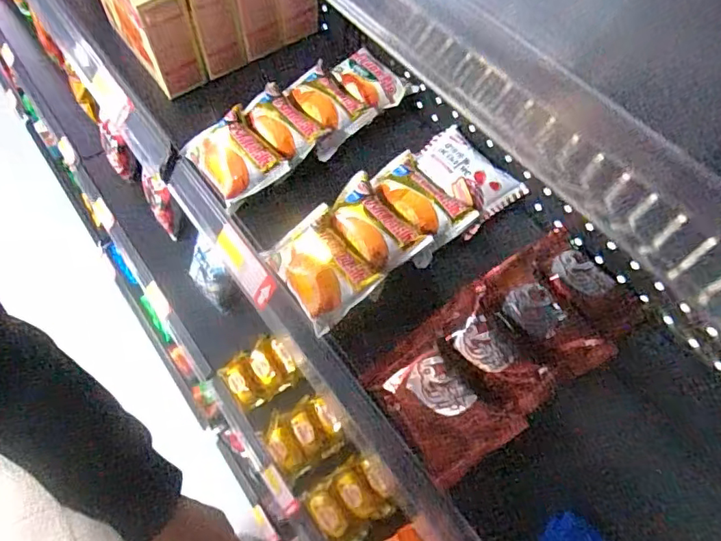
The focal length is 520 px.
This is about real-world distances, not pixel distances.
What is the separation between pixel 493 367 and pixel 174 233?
0.853m

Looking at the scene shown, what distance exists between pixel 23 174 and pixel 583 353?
83.32 inches

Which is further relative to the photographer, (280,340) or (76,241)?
(76,241)

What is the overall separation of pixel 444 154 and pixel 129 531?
1.411 ft

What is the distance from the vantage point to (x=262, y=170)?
0.500 meters

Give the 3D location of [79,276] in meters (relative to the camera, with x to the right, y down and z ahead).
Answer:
(-1.194, 0.024, 2.136)

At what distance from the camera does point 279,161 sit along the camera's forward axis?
0.497 m

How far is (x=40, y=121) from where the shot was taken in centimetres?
156.4

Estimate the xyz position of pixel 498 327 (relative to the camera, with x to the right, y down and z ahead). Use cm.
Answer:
(10.9, 4.5, 42.2)

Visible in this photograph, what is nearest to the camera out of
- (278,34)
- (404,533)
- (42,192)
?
(278,34)

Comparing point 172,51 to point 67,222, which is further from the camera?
point 67,222

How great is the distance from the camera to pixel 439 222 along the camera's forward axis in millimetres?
481

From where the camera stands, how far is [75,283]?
7.008 feet

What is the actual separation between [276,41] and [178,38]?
5.17 inches

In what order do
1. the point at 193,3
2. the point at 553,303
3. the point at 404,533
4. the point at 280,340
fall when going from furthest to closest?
the point at 280,340, the point at 404,533, the point at 193,3, the point at 553,303

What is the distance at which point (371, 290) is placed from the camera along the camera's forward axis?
0.442 m

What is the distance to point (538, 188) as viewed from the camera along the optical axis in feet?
1.652

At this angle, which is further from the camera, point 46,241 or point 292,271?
point 46,241

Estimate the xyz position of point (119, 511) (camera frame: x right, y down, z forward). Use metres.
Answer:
(-0.192, 0.191, 0.401)

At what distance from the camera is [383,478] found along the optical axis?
888mm

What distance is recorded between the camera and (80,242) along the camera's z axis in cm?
210.7

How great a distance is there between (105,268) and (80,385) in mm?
1997

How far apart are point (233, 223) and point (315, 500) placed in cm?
57.5
